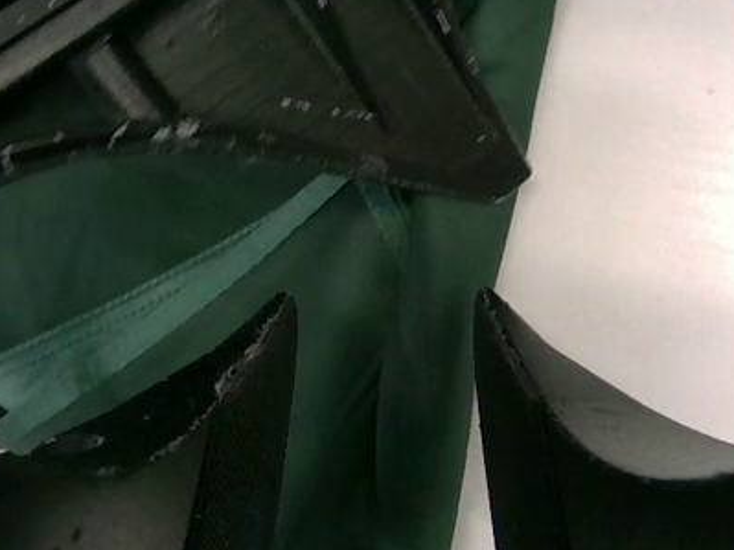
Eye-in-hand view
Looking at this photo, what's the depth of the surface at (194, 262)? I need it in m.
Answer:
Around 0.226 m.
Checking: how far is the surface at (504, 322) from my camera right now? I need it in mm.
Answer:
Around 125 mm.
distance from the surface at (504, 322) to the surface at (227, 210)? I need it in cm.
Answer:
Around 12.1 cm.
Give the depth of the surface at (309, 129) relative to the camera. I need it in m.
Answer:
Around 0.137 m.
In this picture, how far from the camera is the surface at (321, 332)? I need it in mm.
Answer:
Around 203 mm.
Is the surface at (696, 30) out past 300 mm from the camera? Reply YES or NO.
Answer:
NO.
